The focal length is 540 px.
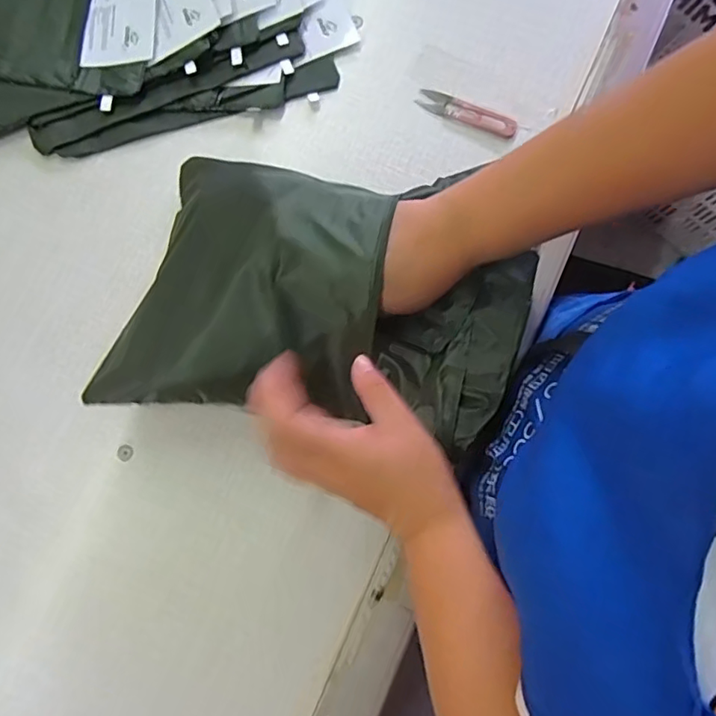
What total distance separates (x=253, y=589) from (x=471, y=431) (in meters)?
0.243

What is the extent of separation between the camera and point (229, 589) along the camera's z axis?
471 millimetres

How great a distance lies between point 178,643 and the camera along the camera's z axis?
463 mm

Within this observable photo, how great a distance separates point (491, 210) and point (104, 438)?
1.239 feet

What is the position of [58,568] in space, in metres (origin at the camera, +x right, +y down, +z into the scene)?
(-0.260, 0.181, 0.463)

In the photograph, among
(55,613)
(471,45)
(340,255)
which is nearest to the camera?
(340,255)

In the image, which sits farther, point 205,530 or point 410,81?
point 410,81

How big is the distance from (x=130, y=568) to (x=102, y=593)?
31mm

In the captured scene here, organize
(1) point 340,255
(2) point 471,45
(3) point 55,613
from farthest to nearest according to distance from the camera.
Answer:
(2) point 471,45 → (3) point 55,613 → (1) point 340,255

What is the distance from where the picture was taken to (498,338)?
0.396 metres

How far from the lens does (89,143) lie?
519 mm

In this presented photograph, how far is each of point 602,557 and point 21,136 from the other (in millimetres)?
607

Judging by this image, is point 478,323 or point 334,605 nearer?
point 478,323

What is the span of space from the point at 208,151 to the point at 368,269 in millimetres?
268

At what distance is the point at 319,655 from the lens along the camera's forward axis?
18.40 inches

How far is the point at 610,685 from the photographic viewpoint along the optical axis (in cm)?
17.8

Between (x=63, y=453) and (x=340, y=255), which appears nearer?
(x=340, y=255)

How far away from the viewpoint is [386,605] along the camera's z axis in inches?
18.37

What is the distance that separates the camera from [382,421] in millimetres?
338

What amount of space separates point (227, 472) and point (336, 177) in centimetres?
30.0

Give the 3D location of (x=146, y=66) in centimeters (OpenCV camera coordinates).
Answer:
(-21.7, -30.0, 52.5)

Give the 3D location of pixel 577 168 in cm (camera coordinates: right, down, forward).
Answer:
(13.0, -11.4, 32.9)

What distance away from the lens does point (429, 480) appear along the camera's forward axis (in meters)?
0.324
